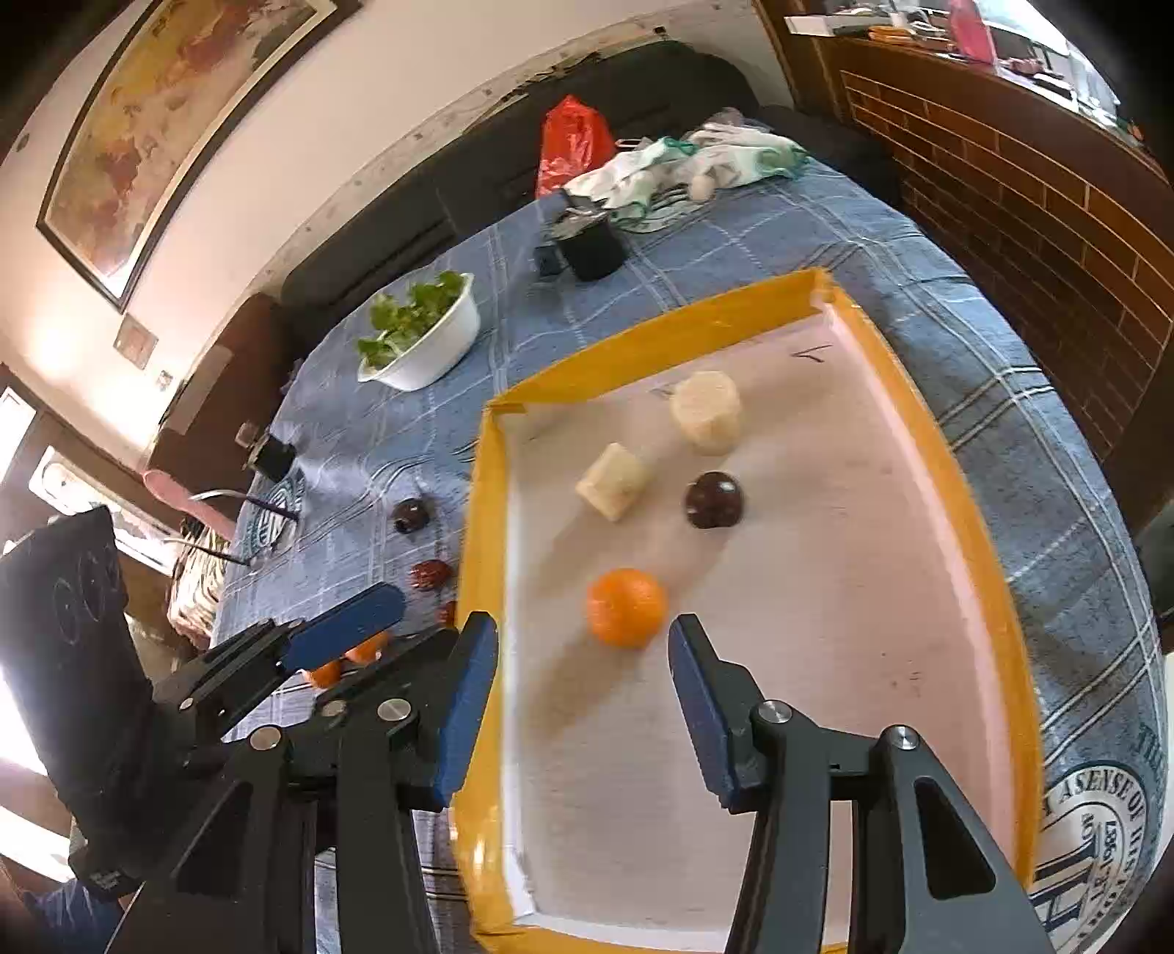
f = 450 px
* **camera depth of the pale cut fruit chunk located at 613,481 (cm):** 22.9
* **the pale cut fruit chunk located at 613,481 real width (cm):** 2.9
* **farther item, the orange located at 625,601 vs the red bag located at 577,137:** red bag
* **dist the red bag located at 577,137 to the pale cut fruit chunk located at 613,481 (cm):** 94.3
